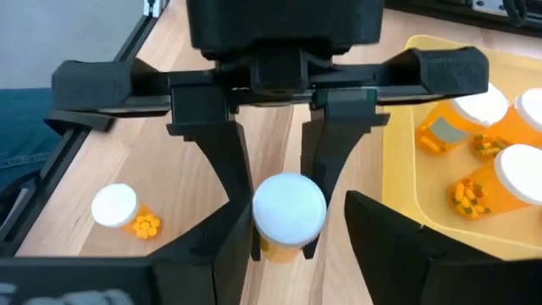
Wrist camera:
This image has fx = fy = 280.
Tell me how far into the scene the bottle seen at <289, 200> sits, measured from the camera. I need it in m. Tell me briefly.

Estimated at 0.092 m.

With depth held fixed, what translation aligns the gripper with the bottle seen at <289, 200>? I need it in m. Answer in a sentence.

You'd go 0.005 m left and 0.009 m up.

